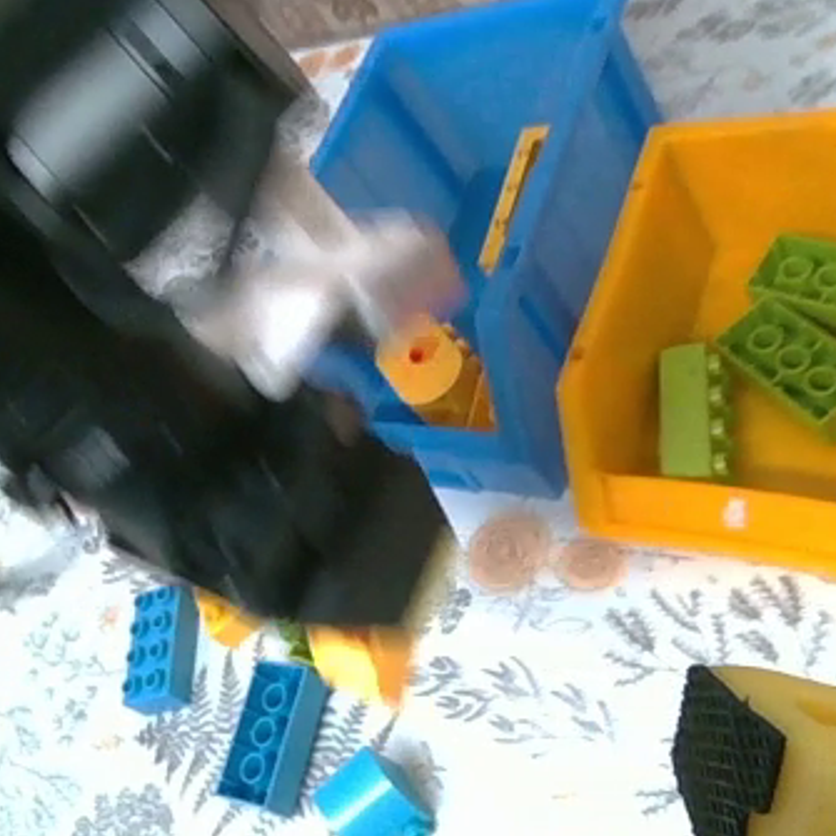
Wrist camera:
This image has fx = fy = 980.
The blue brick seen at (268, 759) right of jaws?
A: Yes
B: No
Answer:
B: No
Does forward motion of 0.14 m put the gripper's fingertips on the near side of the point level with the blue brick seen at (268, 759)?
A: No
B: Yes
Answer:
B: Yes
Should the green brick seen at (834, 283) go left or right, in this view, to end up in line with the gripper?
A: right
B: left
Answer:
B: left
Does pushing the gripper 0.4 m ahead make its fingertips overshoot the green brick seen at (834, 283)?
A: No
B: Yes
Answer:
B: Yes
